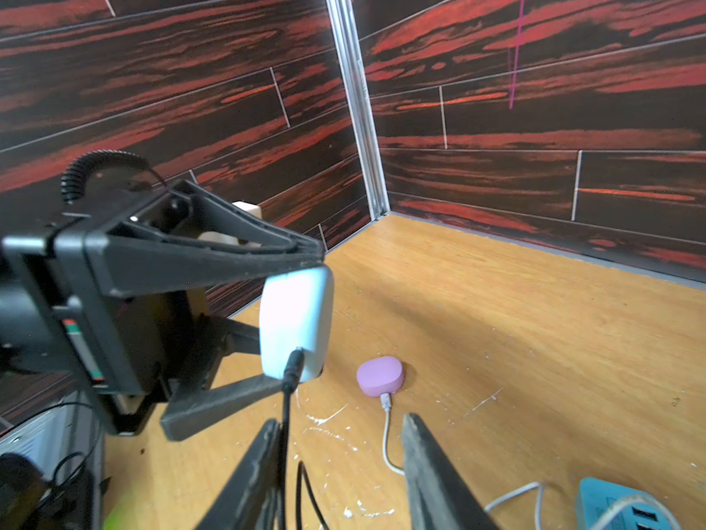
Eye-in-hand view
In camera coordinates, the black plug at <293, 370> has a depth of 11 cm.
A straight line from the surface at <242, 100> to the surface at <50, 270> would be 57 cm long.
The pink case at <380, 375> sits 38 cm from the camera.
